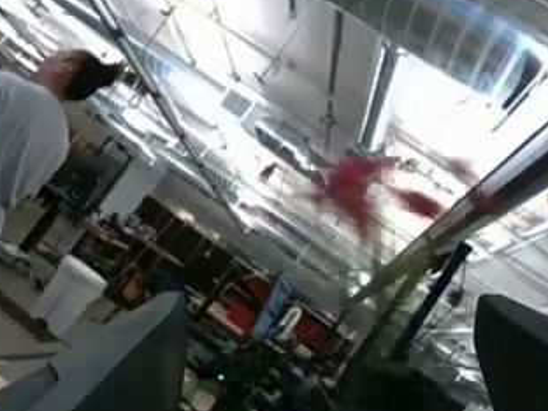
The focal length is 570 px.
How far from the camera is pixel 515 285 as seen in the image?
4.991m

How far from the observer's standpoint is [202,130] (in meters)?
5.847

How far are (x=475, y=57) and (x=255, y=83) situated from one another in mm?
3272

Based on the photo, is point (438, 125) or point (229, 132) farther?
point (229, 132)

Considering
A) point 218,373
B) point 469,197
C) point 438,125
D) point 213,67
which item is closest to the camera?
point 218,373

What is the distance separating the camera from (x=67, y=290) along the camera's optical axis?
15.832 ft

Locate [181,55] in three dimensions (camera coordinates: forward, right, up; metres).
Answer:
(5.791, -0.924, 1.507)

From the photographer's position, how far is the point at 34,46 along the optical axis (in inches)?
214.17

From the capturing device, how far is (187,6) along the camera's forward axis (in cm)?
491.3

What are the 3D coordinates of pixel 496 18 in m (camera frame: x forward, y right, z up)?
(2.288, 0.897, 0.753)

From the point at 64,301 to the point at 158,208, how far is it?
4.548 ft

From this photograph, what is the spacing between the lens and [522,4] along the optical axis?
2275 mm

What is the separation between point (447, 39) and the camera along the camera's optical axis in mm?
2427

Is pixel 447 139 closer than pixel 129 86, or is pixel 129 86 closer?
pixel 447 139

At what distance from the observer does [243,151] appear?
19.036ft

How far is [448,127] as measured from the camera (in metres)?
3.714

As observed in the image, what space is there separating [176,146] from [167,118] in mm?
305

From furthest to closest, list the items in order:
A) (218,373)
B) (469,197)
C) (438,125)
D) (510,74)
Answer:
1. (438,125)
2. (469,197)
3. (510,74)
4. (218,373)

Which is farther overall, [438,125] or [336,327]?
[336,327]

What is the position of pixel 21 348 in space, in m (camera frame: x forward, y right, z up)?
(4.000, -1.776, -1.011)

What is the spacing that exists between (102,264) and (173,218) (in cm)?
83.1

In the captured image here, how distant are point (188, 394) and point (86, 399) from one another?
6.931ft
